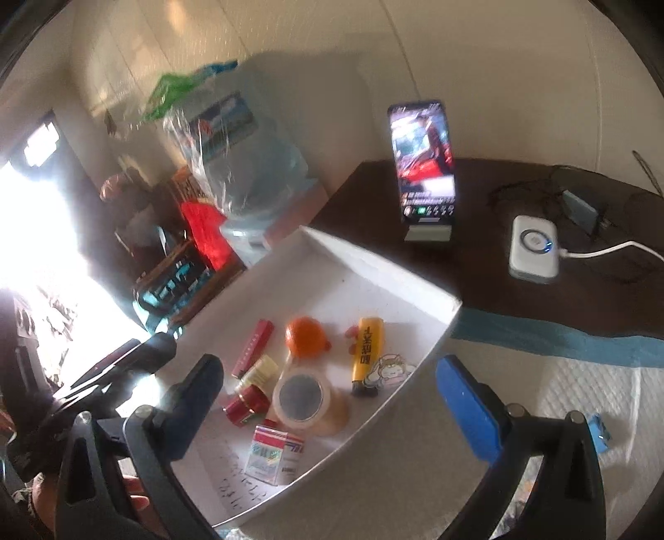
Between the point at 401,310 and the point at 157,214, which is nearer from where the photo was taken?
the point at 401,310

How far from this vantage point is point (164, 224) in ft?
4.533

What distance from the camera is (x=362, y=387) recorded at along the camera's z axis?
20.3 cm

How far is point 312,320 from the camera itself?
0.253m

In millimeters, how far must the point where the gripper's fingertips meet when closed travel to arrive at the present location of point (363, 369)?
97

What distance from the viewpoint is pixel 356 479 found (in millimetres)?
159

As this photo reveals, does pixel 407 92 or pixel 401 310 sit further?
pixel 407 92

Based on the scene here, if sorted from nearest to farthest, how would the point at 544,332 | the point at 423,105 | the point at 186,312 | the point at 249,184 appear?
1. the point at 544,332
2. the point at 423,105
3. the point at 249,184
4. the point at 186,312

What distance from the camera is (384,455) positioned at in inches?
6.55

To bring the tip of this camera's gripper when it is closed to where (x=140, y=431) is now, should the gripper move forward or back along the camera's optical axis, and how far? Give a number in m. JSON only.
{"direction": "back", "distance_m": 0.078}

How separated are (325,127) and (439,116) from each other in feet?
1.354

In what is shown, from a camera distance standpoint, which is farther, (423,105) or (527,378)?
(423,105)

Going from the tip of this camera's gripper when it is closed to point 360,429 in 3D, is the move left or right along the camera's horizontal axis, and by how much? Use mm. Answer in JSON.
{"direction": "right", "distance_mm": 20}

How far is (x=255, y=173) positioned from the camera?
0.561m

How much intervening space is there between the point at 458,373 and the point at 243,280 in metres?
0.306

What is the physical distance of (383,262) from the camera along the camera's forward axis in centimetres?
25.7

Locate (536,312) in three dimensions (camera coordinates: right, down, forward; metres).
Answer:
(0.199, 0.031, 0.186)

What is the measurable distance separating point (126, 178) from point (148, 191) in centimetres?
41.2

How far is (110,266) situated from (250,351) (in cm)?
239.8

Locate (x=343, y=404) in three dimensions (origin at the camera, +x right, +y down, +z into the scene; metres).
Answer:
(0.011, 0.103, 0.194)

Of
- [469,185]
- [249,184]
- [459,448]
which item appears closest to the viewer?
[459,448]

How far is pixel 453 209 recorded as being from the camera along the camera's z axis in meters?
0.281

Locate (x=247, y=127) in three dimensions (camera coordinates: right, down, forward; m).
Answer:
(-0.192, -0.352, 0.494)

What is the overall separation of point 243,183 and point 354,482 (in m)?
0.608

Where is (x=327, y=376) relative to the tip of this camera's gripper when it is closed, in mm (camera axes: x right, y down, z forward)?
(-3, 57, 105)

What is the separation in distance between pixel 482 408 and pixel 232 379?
0.276 metres

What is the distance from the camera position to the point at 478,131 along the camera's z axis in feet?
1.270
